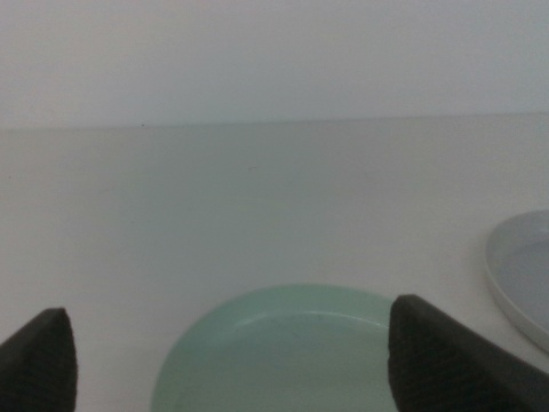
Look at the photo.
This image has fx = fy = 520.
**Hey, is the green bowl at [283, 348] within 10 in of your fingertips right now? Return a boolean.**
true

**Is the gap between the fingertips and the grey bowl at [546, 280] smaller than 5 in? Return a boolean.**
false

